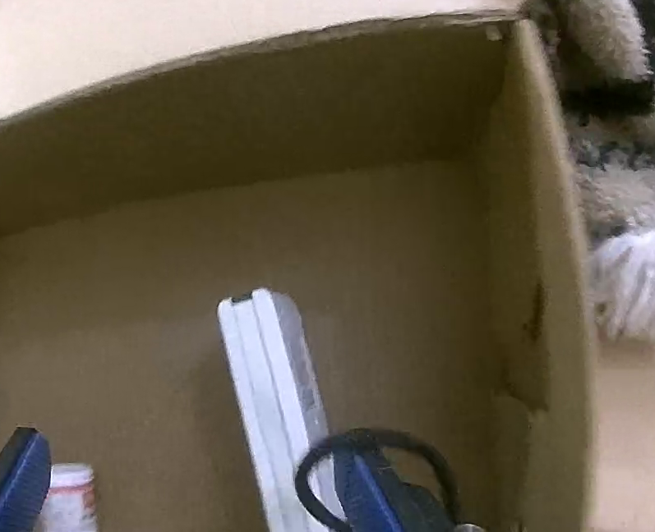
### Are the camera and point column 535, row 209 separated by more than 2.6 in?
Yes.

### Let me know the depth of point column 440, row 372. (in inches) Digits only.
7.9

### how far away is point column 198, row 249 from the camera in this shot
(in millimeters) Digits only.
222

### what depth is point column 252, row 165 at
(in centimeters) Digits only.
19.9

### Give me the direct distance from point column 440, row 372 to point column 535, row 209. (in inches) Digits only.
3.6

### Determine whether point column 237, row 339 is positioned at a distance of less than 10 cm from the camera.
No.

